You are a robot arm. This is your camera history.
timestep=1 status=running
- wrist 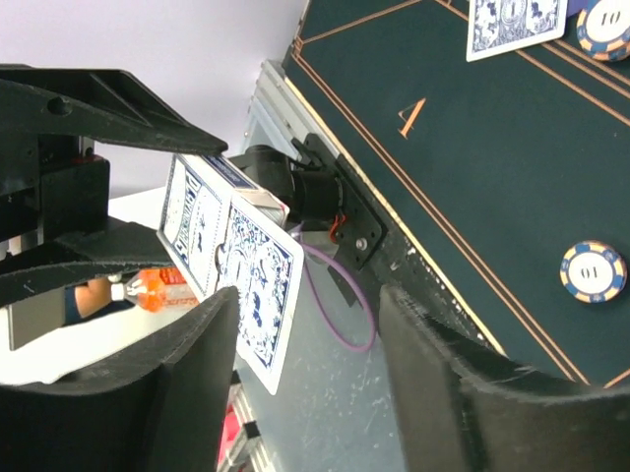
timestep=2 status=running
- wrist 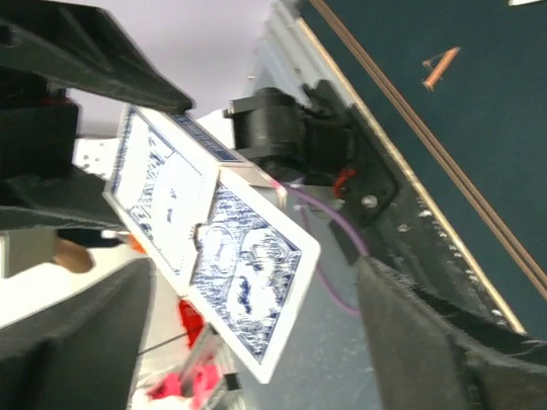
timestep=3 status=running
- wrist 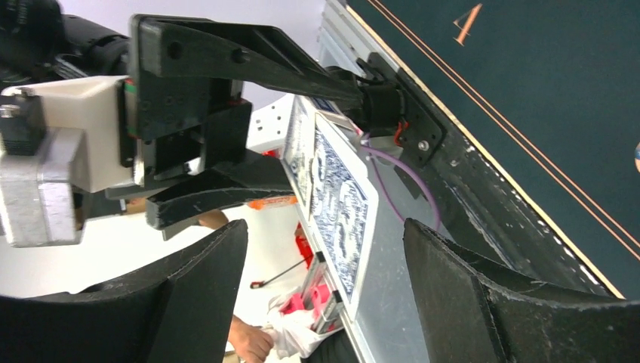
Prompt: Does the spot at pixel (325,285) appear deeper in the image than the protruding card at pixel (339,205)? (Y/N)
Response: Y.

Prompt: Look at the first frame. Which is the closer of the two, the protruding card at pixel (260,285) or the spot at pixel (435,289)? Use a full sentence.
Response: Looking at the protruding card at pixel (260,285) and the spot at pixel (435,289), the camera sits closer to the protruding card at pixel (260,285).

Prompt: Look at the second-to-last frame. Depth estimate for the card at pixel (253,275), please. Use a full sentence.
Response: The distance from the camera to the card at pixel (253,275) is 15.8 cm.

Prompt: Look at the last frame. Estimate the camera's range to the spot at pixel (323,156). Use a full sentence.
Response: The spot at pixel (323,156) appears at a camera distance of 18.6 cm.

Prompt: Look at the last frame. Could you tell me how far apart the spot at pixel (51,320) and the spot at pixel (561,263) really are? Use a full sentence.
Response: The segment joining the spot at pixel (51,320) and the spot at pixel (561,263) has a length of 37.7 cm.

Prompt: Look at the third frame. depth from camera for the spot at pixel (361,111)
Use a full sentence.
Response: From where the picture was taken, the spot at pixel (361,111) is about 41.0 cm away.

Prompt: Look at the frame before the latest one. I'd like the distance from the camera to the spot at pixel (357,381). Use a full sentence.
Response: Judging by eye, the spot at pixel (357,381) is 50.4 cm from the camera.

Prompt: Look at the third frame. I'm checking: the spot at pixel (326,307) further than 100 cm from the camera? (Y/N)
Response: N.

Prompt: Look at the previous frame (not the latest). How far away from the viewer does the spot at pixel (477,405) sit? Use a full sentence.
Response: The distance from the camera to the spot at pixel (477,405) is 7.1 cm.

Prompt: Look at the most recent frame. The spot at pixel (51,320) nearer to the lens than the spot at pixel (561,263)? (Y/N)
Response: Y.

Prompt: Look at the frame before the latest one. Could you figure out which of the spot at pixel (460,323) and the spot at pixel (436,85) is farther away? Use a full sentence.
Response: In terms of distance to the camera, between the spot at pixel (460,323) and the spot at pixel (436,85) the larger belongs to the spot at pixel (436,85).

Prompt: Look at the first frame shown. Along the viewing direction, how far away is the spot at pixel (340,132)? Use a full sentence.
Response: From the lens, the spot at pixel (340,132) is about 54.4 cm away.

